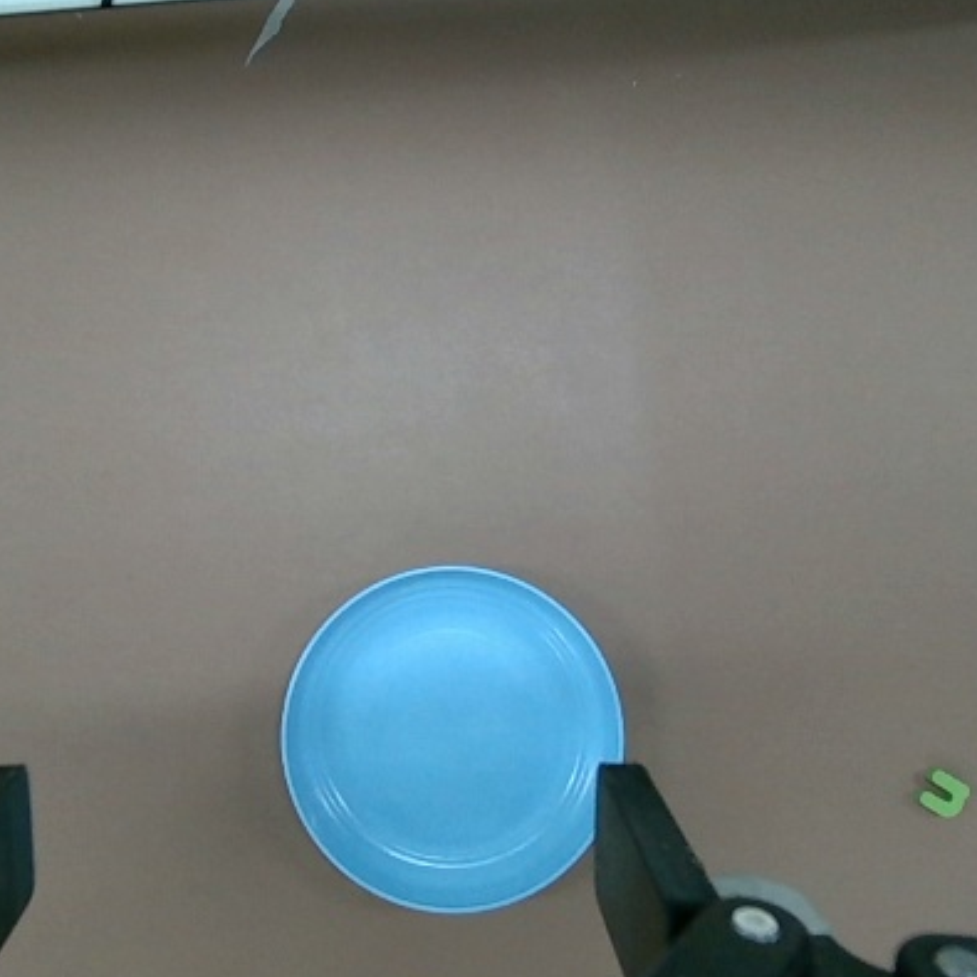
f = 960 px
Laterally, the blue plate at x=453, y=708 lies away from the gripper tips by 0.056 meters right.
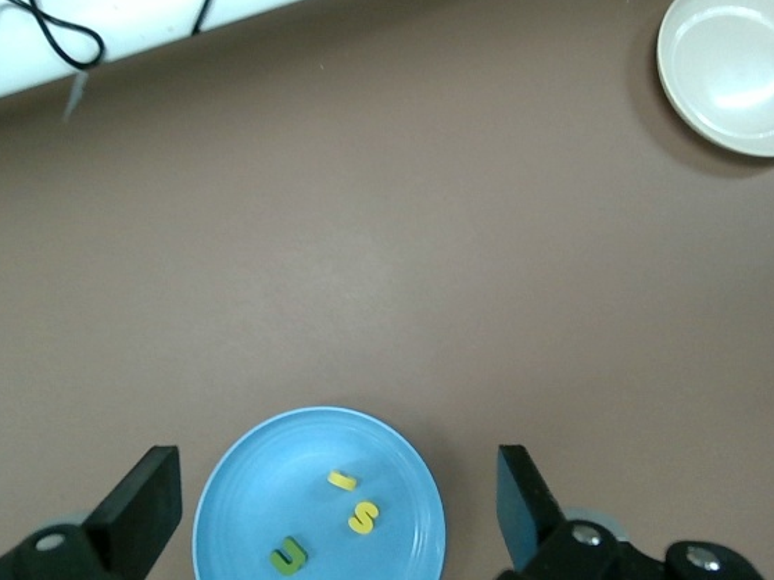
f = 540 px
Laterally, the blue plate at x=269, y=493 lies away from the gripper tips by 0.077 meters left.
